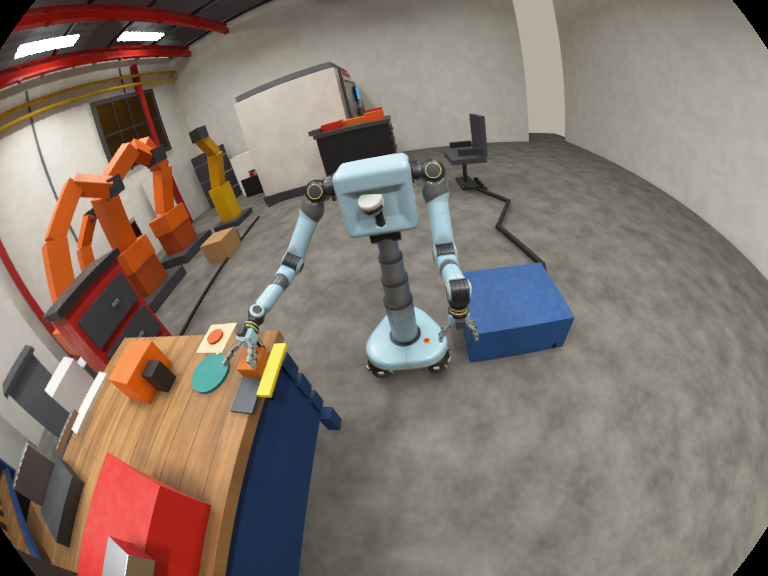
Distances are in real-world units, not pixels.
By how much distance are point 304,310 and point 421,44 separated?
7254 millimetres

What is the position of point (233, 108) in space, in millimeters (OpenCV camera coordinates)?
(-4526, -5398, 6071)

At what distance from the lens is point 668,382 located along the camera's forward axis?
1069 mm

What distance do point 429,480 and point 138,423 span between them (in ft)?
4.749

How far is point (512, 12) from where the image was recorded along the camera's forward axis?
4.029 m

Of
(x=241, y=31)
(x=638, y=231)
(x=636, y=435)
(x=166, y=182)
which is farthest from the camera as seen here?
(x=241, y=31)

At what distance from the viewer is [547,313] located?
1496 mm

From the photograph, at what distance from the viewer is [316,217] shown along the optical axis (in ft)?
3.615

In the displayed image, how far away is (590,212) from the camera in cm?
289.3

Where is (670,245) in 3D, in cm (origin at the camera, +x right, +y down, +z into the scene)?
(362.2, -53.7, 203.9)

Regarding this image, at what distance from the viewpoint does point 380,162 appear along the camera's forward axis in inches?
39.16

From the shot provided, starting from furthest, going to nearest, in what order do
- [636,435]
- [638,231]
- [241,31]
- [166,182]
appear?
[241,31], [166,182], [638,231], [636,435]

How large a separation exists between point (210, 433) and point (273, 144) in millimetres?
5573

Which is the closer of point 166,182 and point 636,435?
point 636,435

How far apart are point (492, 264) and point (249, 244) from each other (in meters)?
3.623

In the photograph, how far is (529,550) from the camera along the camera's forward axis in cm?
73.1

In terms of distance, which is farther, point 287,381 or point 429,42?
point 429,42

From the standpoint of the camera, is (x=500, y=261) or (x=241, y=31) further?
(x=241, y=31)

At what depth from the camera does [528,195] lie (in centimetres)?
352.6

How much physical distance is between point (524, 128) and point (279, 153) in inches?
264.11

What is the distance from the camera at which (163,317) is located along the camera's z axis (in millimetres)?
2933

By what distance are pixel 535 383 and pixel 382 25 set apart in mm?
8144

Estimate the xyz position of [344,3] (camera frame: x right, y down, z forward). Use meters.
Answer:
(-1.029, -7.414, 4.255)
